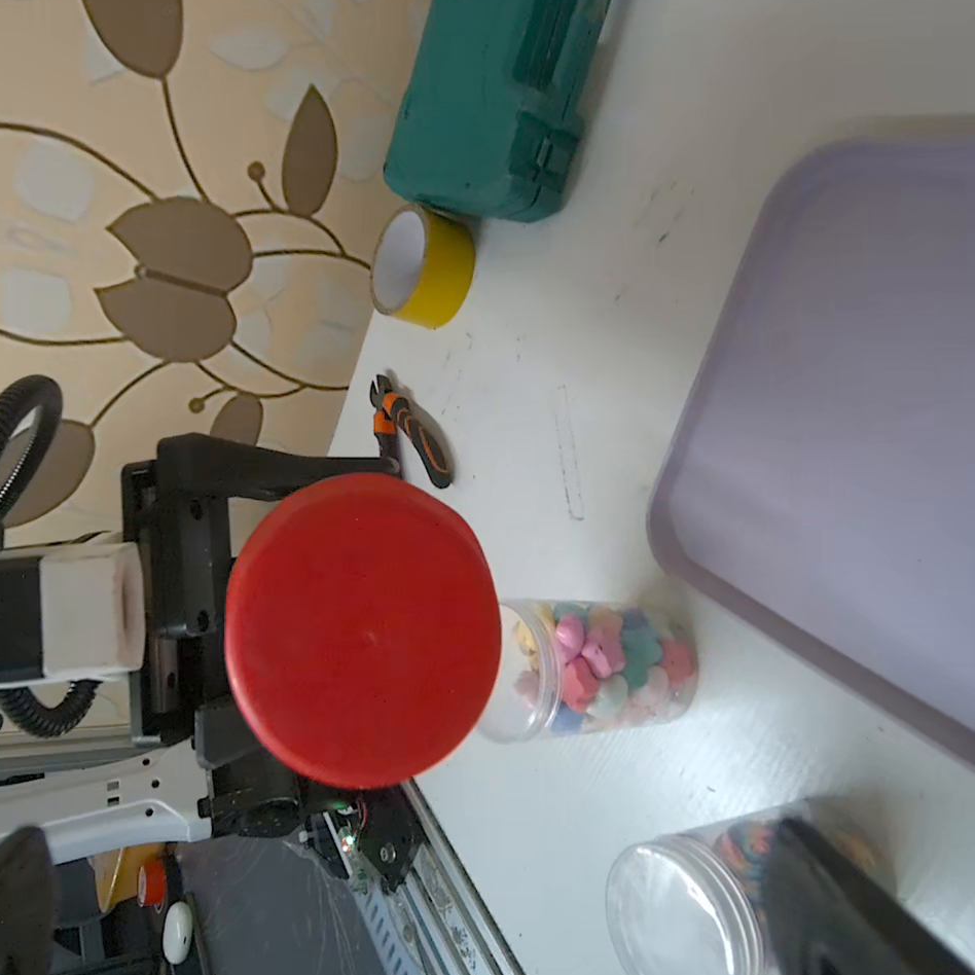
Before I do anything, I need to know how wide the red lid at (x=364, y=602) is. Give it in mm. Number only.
61
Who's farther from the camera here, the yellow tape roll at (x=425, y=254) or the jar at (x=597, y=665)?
yellow tape roll
